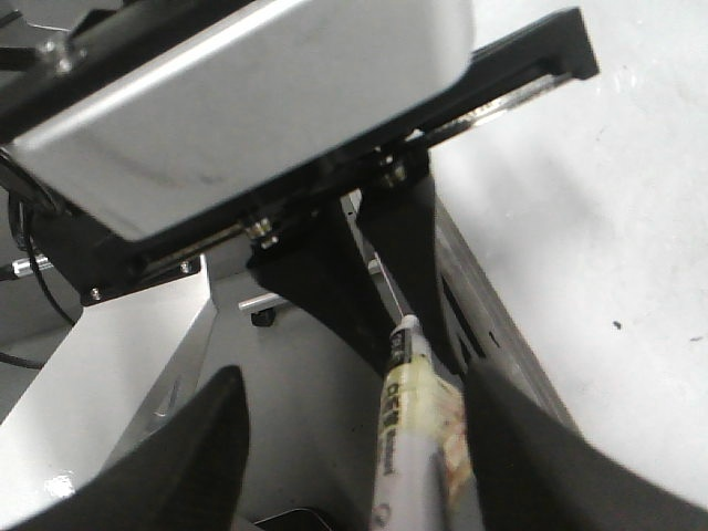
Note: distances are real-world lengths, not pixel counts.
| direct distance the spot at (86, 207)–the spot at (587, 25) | 26 centimeters |
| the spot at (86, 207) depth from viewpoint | 9 centimeters |
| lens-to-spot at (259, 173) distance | 10 centimeters |
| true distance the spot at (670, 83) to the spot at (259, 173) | 20 centimeters |
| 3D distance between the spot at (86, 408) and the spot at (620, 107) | 41 centimeters |
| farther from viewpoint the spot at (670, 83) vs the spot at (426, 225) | the spot at (670, 83) |
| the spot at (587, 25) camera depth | 27 centimeters |
